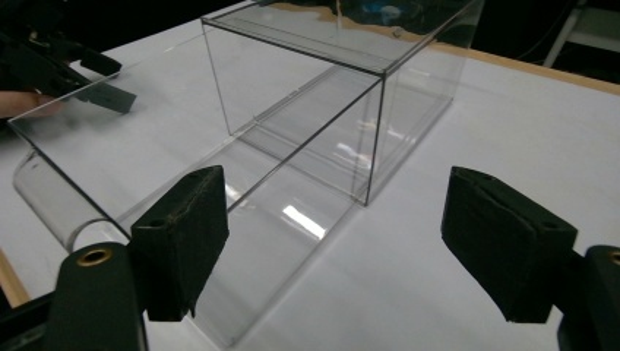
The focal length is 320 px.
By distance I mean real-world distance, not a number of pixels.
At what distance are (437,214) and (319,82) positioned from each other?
13.3cm

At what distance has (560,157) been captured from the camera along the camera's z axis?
0.285 metres

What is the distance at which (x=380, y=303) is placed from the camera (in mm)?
195

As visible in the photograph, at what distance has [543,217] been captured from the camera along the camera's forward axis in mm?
70

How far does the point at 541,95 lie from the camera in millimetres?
356

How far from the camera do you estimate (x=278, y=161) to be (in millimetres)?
288

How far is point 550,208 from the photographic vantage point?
0.799ft

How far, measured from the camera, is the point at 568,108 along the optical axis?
0.338 m

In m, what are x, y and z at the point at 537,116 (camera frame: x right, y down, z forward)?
(0.238, -0.062, 0.330)

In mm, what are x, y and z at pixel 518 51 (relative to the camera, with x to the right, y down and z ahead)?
(1108, -654, 1673)

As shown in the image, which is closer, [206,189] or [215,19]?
[206,189]

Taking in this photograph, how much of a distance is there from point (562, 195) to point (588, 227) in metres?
0.031

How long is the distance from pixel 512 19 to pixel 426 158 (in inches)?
70.80

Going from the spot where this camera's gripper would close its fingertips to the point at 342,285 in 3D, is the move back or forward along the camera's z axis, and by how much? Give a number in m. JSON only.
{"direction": "forward", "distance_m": 0.091}

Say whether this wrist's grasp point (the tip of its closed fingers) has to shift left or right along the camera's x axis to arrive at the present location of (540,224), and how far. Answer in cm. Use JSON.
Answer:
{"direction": "right", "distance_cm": 4.0}

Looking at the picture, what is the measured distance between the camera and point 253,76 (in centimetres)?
25.5

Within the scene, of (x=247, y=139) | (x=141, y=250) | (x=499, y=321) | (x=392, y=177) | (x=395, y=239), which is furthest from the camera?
(x=247, y=139)

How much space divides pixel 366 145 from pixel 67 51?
35.5 cm

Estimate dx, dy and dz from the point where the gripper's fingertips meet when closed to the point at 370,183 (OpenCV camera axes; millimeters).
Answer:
(34, -1, 113)

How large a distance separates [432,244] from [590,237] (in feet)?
0.373

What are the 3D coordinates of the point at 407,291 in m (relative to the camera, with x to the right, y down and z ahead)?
(0.062, 0.073, 0.200)

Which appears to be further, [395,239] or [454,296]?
[395,239]

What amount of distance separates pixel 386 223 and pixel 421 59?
0.383 ft

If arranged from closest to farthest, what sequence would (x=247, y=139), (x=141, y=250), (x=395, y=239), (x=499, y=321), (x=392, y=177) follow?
(x=141, y=250)
(x=499, y=321)
(x=395, y=239)
(x=392, y=177)
(x=247, y=139)

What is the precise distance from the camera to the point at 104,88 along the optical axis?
214mm

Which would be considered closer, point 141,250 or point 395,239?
point 141,250

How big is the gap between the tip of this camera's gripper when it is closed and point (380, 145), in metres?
0.109
